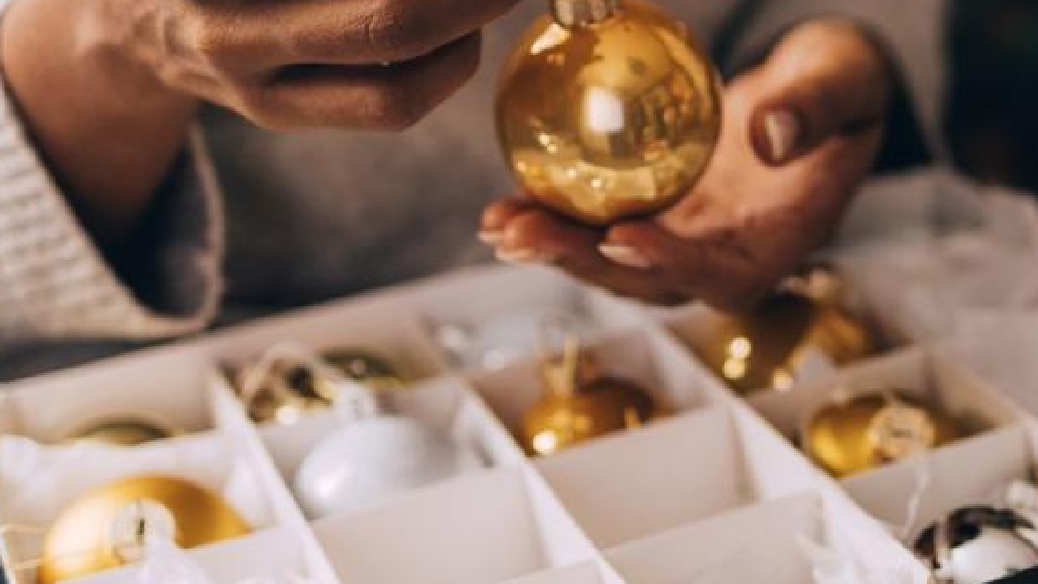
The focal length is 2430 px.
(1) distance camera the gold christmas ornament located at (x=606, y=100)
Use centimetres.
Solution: 67.7 cm
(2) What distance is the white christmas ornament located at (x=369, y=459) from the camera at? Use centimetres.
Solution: 74.3 cm
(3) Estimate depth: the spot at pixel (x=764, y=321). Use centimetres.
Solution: 81.9 cm
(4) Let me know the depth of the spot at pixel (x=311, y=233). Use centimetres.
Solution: 89.2 cm
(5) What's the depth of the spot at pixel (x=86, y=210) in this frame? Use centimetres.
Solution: 77.2 cm
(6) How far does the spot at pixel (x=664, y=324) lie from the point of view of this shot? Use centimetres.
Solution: 83.4 cm
